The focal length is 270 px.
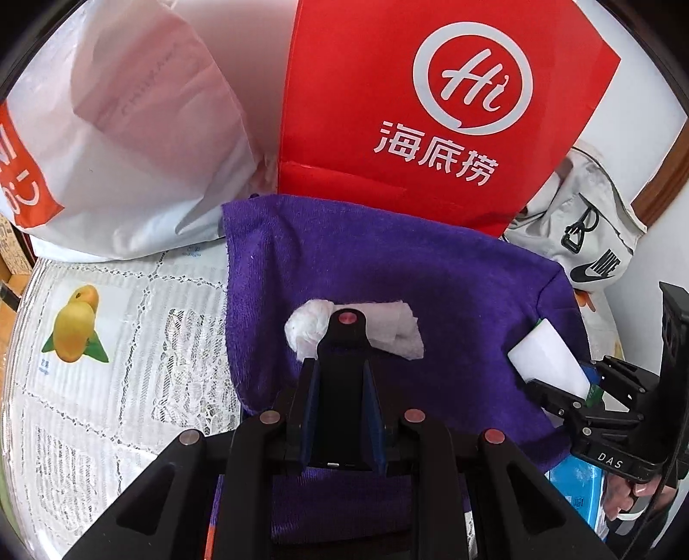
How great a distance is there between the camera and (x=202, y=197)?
0.479ft

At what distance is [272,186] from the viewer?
206 millimetres

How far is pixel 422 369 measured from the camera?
6.85 inches

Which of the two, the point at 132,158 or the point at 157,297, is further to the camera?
the point at 157,297

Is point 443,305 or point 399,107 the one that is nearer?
point 399,107

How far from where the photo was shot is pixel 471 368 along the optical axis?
0.601ft

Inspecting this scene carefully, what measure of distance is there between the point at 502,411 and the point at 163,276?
28.3 cm

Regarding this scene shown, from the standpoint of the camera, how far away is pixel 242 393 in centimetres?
11.0

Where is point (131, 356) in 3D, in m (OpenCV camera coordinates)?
(-0.139, 0.038, 0.133)

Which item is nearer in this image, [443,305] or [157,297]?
[157,297]

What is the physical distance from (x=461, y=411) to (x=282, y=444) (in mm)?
146

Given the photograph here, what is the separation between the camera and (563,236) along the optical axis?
216 millimetres

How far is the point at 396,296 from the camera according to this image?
0.645ft

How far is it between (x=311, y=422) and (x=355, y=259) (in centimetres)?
13.7

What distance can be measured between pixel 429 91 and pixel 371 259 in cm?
13.0

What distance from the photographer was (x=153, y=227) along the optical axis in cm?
13.4

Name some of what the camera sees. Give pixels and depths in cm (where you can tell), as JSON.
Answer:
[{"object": "block", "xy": [547, 358], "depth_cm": 15.9}, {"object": "purple towel", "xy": [388, 267], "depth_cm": 20.3}, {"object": "crumpled white tissue", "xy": [388, 332], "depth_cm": 17.0}, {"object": "lace tablecloth", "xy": [108, 345]}, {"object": "white plastic bag", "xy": [129, 129]}, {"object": "red paper bag", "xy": [431, 108], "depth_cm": 12.8}]

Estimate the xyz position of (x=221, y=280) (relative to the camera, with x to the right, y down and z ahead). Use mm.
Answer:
(-84, -13, 175)
